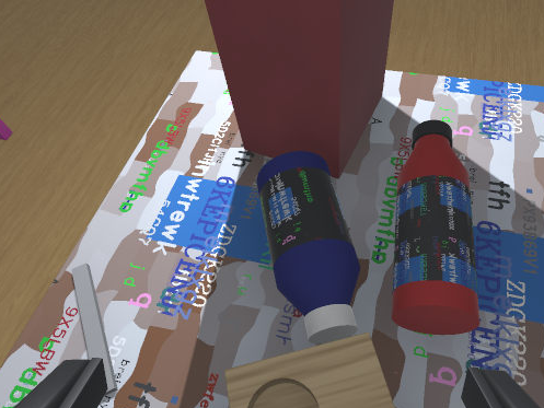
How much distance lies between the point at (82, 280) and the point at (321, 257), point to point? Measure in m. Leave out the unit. 0.184
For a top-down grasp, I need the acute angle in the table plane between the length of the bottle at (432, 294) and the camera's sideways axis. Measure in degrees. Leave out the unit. 79
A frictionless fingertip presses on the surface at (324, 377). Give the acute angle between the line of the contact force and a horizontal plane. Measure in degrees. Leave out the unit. 90
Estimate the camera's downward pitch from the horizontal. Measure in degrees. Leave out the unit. 54
